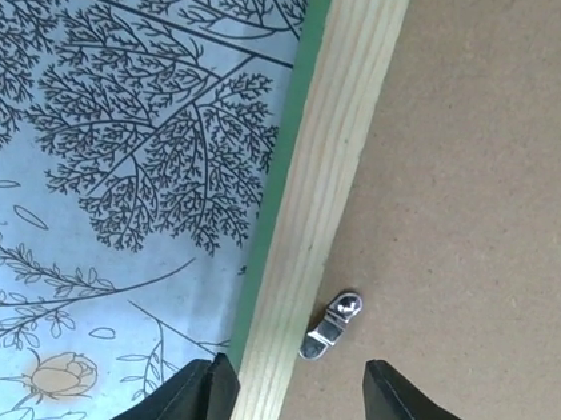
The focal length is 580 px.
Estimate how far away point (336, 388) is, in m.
0.18
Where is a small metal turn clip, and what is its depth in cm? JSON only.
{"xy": [331, 323], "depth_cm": 16.5}
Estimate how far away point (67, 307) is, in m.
0.16
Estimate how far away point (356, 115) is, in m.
0.13
